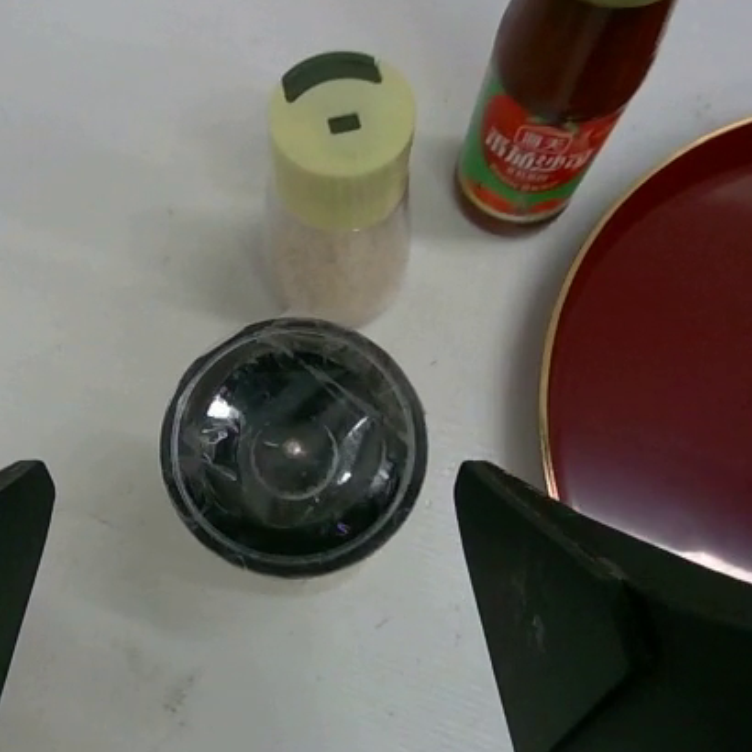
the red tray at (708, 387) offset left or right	right 18.5 cm
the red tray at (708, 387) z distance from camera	29.3 cm
